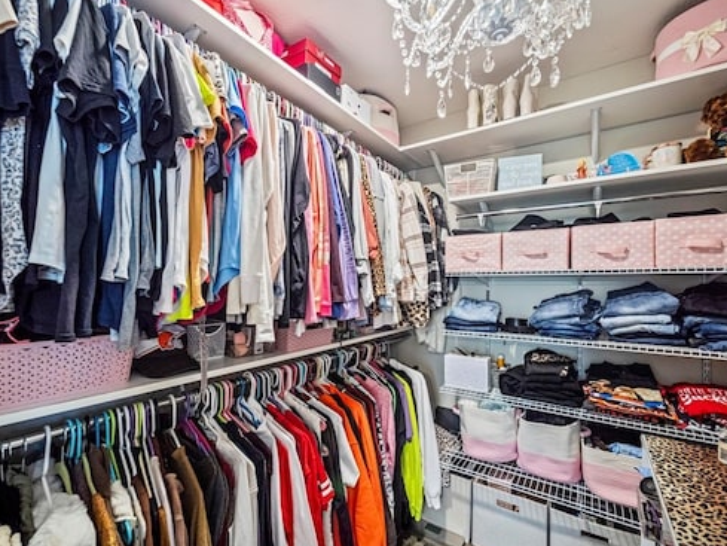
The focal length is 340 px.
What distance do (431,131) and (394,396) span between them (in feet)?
5.37

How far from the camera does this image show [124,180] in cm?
71

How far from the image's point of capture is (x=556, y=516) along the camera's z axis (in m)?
1.54

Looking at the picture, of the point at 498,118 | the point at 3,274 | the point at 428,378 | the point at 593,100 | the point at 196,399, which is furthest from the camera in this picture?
the point at 428,378

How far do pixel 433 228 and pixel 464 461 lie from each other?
48.7 inches

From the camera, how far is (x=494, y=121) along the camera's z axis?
66.2 inches

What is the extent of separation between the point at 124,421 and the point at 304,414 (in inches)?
22.3

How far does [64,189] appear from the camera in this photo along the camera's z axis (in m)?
0.64

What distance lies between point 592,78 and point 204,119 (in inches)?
73.8

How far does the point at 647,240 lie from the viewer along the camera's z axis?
4.32 feet

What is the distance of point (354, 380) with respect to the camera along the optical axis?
1620mm

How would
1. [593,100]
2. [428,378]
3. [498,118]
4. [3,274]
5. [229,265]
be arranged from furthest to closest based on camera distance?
[428,378], [498,118], [593,100], [229,265], [3,274]

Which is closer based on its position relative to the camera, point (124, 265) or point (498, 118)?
point (124, 265)

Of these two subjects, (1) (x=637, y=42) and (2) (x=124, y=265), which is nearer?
(2) (x=124, y=265)

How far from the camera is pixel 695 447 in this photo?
3.59 ft

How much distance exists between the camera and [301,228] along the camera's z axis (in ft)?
3.61

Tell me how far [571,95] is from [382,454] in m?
1.97

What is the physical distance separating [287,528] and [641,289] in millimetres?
1636

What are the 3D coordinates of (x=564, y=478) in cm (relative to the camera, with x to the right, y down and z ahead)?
(86, 89, 147)

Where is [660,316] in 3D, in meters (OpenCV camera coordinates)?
(1.13, 0.17, 1.34)

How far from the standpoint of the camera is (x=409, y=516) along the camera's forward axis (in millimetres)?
1817

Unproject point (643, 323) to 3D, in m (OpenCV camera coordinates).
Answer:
(1.09, 0.20, 1.36)

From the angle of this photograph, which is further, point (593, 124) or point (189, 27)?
point (593, 124)
